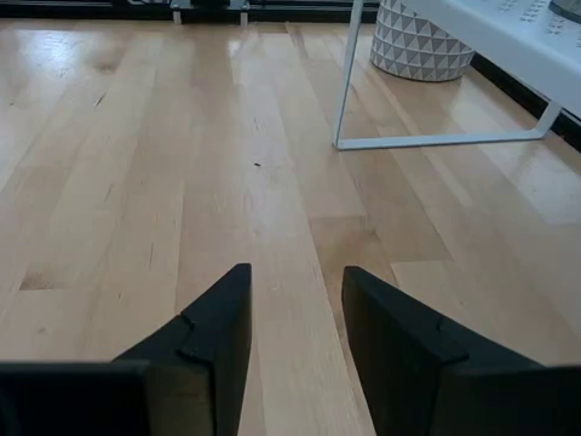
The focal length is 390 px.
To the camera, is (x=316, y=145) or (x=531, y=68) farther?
(x=316, y=145)

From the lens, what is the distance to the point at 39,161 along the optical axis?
318mm

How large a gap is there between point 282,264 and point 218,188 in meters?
0.092

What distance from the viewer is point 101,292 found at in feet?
0.751

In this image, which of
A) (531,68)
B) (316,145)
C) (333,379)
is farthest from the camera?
(316,145)

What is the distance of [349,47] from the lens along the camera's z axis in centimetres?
31.2

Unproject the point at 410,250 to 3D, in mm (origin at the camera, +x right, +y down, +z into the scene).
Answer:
(83, 22, 280)

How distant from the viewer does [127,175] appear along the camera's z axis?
0.315 metres

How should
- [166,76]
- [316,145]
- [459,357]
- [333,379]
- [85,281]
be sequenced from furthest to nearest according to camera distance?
[166,76], [316,145], [85,281], [333,379], [459,357]

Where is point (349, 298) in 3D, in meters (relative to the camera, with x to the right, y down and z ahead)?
(0.015, 0.020, 0.102)

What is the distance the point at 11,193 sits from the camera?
287 mm

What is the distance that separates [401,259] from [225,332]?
221mm

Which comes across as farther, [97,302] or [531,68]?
[97,302]

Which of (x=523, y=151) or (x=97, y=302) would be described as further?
(x=523, y=151)

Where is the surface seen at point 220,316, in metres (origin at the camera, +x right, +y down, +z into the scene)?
(-0.013, 0.019, 0.074)

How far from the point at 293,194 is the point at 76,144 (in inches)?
7.93

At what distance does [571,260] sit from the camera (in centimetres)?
28.6

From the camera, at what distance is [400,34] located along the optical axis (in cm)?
48.0

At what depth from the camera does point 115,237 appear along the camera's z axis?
0.862 feet

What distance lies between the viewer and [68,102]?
399 mm

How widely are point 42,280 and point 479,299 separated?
27.0 centimetres

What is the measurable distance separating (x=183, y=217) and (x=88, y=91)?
0.241 meters

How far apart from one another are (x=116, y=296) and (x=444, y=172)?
28.3cm
